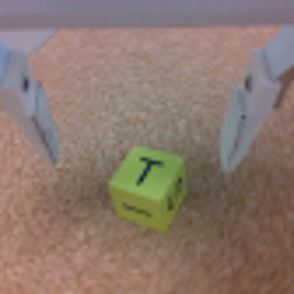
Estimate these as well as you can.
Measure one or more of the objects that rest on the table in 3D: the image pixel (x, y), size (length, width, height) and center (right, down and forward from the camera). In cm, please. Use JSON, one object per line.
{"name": "yellow-green letter cube", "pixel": [148, 187], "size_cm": [3.6, 3.5, 3.4], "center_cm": [0.2, 2.7, 23.0]}

